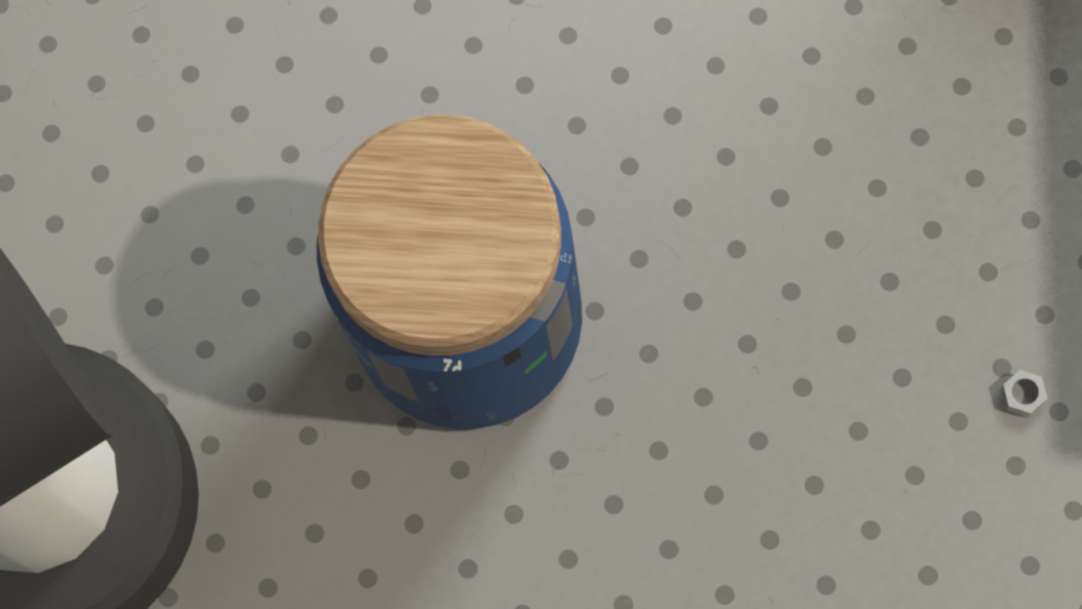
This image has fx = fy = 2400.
<question>The nut seen at [1031, 381] — depth? A rough figure will do.</question>
<answer>Close to 79 centimeters.</answer>
<question>Judging from the image, how far is the spot at [496, 359] from the jar seen at [451, 271]? A rough figure will do.</question>
<answer>I'd say 3 centimeters.</answer>
<question>Guess how far the jar seen at [451, 271] is from the lens. A rough figure will do.</question>
<answer>Somewhere near 70 centimeters.</answer>
<question>From where the camera is, is the spot at [313, 216] the more distant one compared to the spot at [394, 247]?</question>
<answer>yes</answer>
<question>Work out how far the spot at [337, 298] is from the camera's viewpoint. A rough figure will do.</question>
<answer>Its depth is about 72 centimeters.</answer>
<question>How long would a straight line from the nut seen at [1031, 381] to the spot at [337, 298] be? A rough figure will do.</question>
<answer>Estimated: 23 centimeters.</answer>
